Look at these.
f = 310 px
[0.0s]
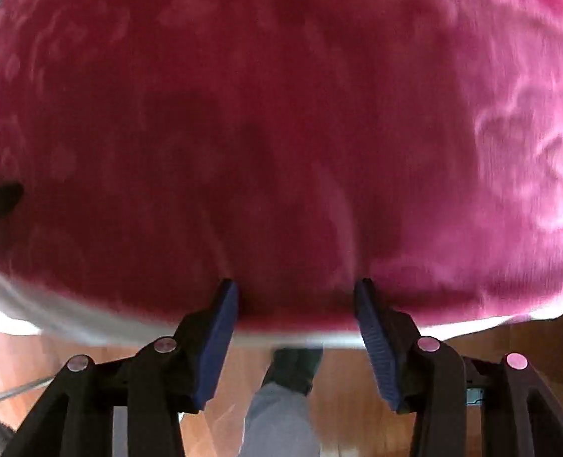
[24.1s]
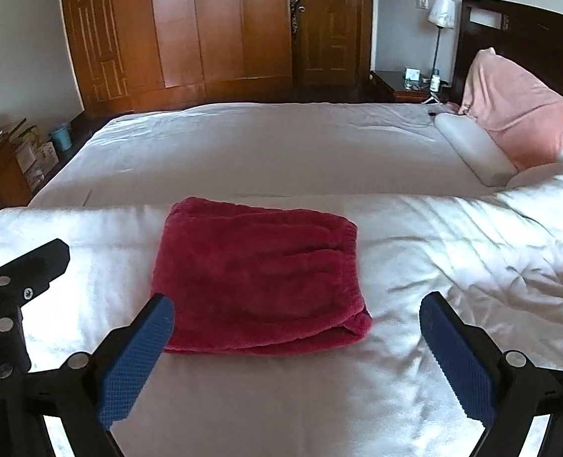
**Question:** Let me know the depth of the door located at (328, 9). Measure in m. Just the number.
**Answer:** 2.669

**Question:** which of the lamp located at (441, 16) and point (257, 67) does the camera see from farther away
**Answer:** point (257, 67)

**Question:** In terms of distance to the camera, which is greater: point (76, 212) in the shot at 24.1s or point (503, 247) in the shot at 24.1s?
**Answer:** point (76, 212) in the shot at 24.1s

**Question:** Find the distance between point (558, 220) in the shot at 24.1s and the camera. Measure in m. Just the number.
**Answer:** 0.457

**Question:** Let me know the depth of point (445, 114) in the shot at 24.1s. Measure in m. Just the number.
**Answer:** 1.180

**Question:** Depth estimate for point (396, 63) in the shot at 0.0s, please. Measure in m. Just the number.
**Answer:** 0.109

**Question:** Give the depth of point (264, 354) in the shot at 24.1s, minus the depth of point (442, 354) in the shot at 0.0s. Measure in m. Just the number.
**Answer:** 0.338

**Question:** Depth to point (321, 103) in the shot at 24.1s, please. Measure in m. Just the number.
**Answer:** 1.453

